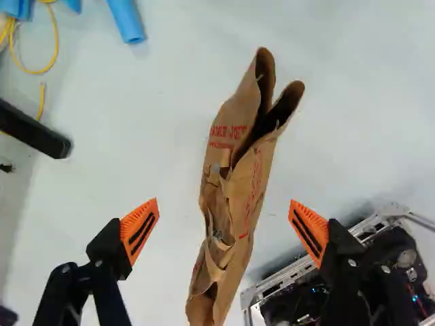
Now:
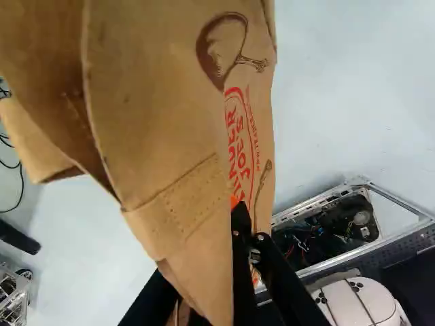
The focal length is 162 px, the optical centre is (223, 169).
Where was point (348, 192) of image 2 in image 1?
[383, 225]
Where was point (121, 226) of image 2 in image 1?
hidden
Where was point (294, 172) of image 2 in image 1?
[311, 204]
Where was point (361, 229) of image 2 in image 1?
[407, 272]
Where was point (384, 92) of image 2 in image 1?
[401, 102]
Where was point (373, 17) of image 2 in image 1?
[377, 22]
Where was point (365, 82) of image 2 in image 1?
[378, 93]
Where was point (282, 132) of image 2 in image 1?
[290, 159]
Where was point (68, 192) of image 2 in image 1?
[43, 253]
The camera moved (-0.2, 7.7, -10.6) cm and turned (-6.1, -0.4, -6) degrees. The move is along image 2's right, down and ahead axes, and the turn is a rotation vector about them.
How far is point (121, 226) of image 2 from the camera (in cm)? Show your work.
In image 1: hidden, so can't triangulate
Estimated depth ≈ 77.3 cm
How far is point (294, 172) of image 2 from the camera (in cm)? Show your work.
In image 1: (311, 204)
Lens distortion: small
Without the rotation = (311, 204) rotated by (6.1, 0.4, 6) degrees = (308, 195)
Disparity in y = 195 - 172 = 23 px
Pixels from centre = 195 - 169 = 26 px
Depth = (focal length * move down - pixels from centre * move ahead) / disparity = (162 * 7.7 - 26 * (-10.6)) / 23 = (1247.4 - (-275.6)) / 23 = 1523 / 23 = 66.2 cm
